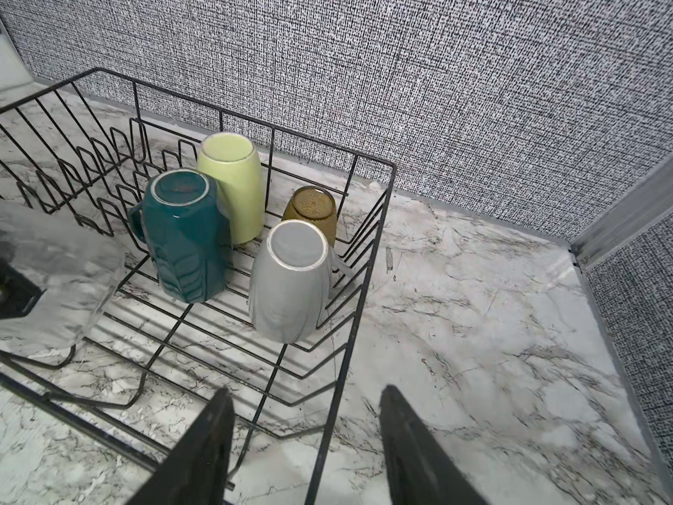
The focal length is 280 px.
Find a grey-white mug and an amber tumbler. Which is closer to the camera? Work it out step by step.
Grey-white mug: pixel (290, 279), depth ≈ 22.5 cm
Amber tumbler: pixel (312, 205), depth ≈ 30.5 cm
Comparison: 22.5 < 30.5
Closer to the camera: grey-white mug
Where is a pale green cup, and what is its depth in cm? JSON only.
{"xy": [228, 153], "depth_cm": 30.0}
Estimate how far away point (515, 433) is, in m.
0.285
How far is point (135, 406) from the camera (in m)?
0.261
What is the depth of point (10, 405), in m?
0.249
